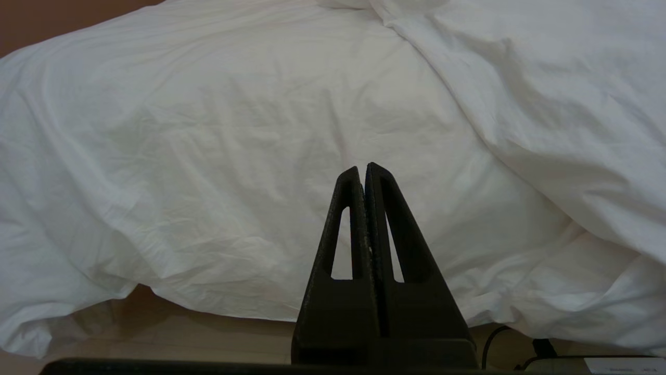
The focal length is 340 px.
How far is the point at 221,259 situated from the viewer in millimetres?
495

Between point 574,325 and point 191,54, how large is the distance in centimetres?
62.7

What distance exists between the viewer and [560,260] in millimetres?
418

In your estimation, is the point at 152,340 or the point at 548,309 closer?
the point at 548,309

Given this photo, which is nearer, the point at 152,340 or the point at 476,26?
the point at 476,26

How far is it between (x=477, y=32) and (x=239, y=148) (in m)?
0.348

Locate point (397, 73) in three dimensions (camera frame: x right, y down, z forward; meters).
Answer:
(0.086, -0.159, 0.451)

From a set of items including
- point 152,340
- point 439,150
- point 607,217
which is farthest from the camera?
point 152,340

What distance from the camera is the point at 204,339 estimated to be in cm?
80.6

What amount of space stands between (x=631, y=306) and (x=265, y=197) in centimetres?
42.4

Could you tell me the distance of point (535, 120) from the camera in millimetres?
370

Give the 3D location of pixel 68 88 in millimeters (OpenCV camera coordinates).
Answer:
(-395, -155, 504)

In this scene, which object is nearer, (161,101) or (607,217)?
(607,217)

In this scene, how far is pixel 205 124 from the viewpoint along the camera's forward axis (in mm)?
469

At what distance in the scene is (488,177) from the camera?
1.350 feet

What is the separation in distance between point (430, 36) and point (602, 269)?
13.96 inches

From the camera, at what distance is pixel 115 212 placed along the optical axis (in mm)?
493

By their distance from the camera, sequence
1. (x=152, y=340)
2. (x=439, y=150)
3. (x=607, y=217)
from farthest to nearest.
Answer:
(x=152, y=340) → (x=439, y=150) → (x=607, y=217)

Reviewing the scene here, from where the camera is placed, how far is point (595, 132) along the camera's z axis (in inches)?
12.76

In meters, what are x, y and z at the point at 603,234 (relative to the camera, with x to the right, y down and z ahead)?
(0.263, 0.041, 0.324)

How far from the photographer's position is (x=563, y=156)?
1.106ft

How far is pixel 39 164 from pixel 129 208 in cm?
15.1

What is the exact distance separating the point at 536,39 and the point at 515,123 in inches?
4.19
